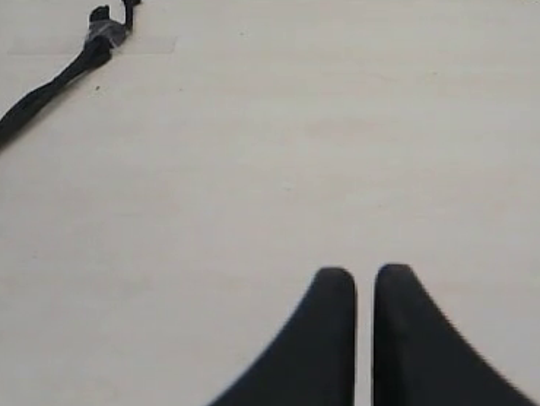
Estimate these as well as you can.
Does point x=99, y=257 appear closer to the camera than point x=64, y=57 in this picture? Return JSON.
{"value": true}
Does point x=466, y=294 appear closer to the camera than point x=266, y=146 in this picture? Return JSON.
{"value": true}
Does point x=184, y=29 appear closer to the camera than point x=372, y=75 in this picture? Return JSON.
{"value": false}
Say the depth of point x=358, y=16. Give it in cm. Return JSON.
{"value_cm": 64.0}
